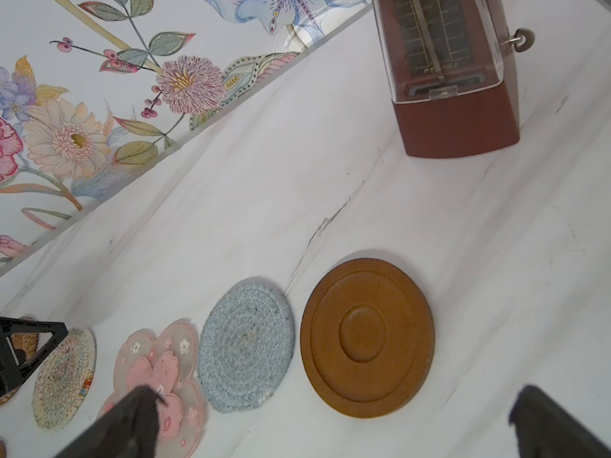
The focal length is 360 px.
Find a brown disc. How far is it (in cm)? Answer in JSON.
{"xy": [368, 327], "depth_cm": 28.1}
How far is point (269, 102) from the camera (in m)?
0.453
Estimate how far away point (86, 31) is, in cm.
41.9
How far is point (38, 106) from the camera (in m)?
0.468
